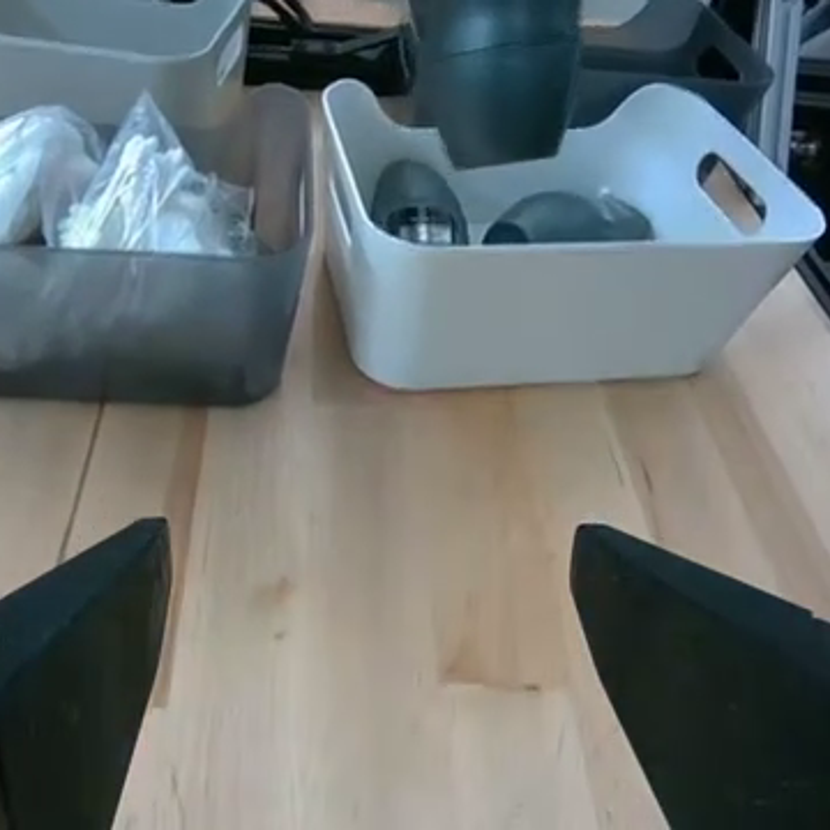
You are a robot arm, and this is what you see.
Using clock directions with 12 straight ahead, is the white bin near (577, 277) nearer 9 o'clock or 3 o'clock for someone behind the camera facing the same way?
3 o'clock.
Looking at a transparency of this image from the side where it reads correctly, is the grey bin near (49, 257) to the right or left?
Left.
